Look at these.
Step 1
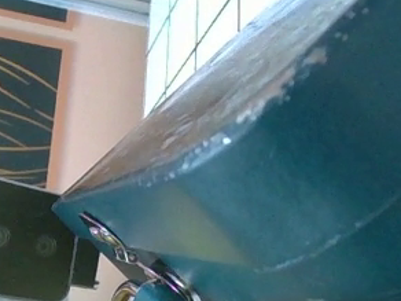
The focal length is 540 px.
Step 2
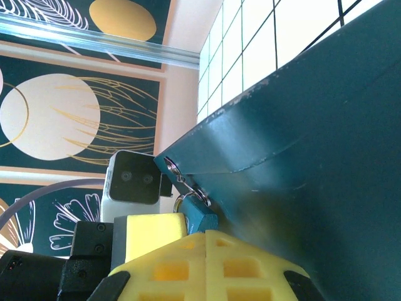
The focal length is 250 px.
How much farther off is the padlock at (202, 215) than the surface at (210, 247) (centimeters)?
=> My estimate is 3.3cm.
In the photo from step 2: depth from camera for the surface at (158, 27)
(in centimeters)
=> 70.3cm, roughly.
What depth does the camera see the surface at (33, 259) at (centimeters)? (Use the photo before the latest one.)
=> Somewhere near 19.6cm.
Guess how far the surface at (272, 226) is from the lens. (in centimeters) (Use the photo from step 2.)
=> I'd estimate 7.4cm.
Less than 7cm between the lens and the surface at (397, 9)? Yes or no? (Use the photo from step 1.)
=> Yes
